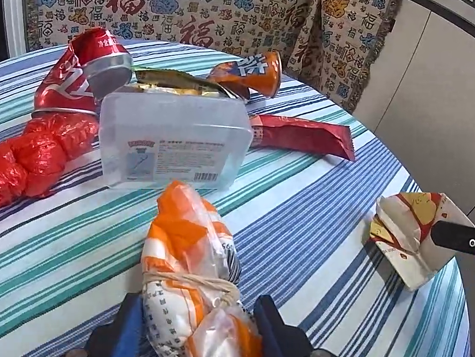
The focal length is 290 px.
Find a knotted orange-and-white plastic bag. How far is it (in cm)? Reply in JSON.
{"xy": [201, 332], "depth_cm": 9.8}
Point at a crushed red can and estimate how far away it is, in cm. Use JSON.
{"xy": [94, 65], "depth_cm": 16.9}
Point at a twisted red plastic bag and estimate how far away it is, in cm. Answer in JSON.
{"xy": [26, 164], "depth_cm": 15.0}
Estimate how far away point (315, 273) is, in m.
0.169
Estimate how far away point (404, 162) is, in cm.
68.7
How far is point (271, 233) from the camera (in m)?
0.183
